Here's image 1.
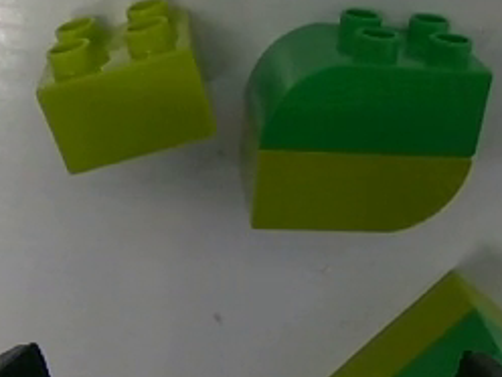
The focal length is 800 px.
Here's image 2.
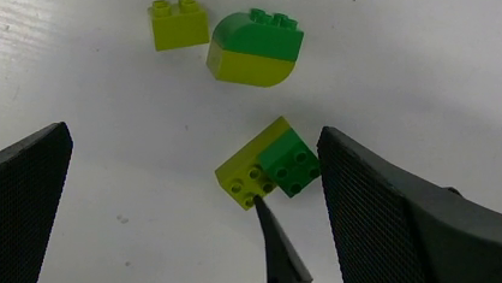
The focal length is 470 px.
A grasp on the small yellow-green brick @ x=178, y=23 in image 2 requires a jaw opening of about 3.2 centimeters.
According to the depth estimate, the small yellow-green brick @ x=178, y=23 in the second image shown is 26.6 centimeters from the camera.
